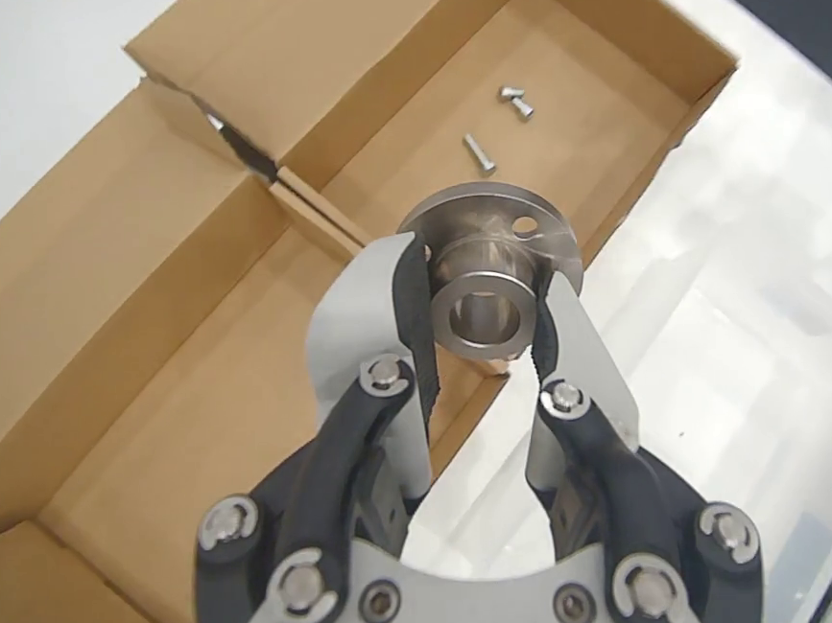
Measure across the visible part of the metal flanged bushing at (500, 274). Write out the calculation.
Actual size ≈ 4.8 cm
Edge pixels: (470, 183), (525, 348)
Size in the image = √((525 - 470)² + (348 - 183)²) = 174 px
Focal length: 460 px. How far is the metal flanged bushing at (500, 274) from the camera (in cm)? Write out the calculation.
Distance = focal length · actual size / size in the image = 460 · 4.8 / 174 = 12.7 cm
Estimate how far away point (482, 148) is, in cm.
40.4
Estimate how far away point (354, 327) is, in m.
0.097
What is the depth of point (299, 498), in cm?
7.0
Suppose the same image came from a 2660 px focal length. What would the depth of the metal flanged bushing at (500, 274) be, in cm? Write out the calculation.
Distance = focal length · actual size / size in the image = 2660 · 4.8 / 174 = 73.4 cm
